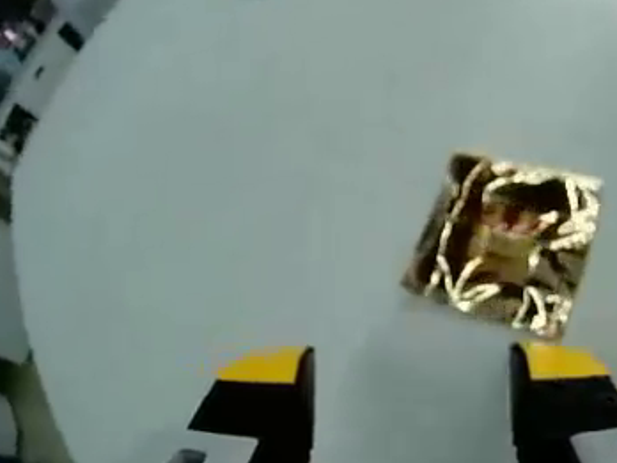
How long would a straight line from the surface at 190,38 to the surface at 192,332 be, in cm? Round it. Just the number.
27
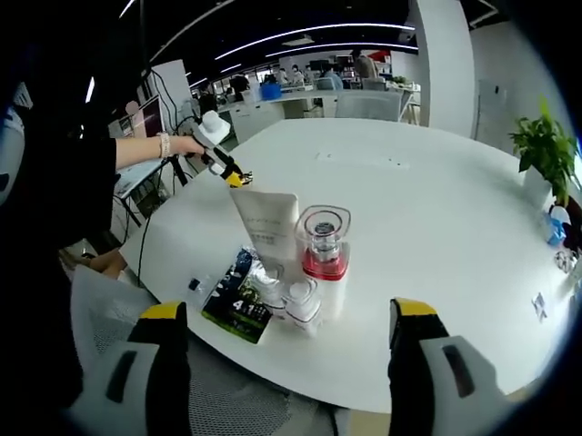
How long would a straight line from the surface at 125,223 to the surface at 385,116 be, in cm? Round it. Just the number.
221
